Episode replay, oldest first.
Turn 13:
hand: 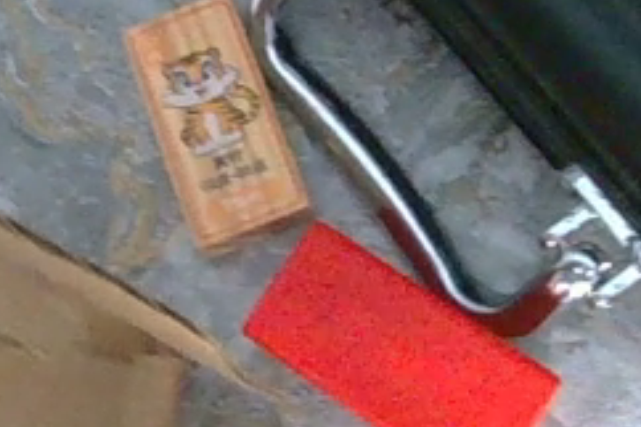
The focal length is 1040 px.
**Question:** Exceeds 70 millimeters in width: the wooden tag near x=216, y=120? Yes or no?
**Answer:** No

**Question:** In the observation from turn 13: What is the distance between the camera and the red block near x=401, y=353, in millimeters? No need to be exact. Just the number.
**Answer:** 212

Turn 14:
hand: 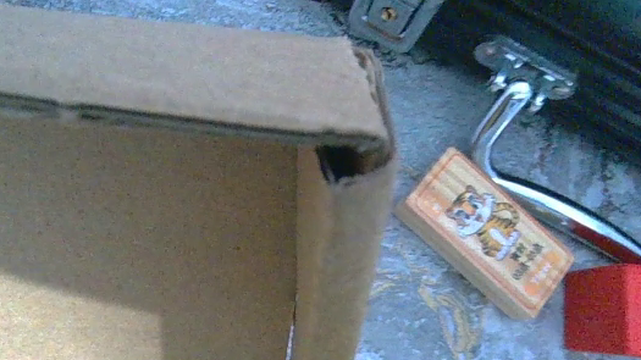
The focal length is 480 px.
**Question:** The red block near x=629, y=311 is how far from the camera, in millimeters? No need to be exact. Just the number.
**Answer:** 150

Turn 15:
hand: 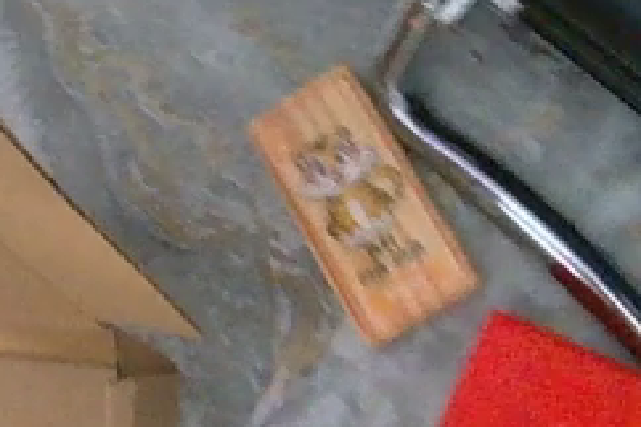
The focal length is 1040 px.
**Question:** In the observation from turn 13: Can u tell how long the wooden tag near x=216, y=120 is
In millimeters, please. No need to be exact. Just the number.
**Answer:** 60

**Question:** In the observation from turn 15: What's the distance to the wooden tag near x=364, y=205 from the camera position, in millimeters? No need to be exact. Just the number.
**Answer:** 234

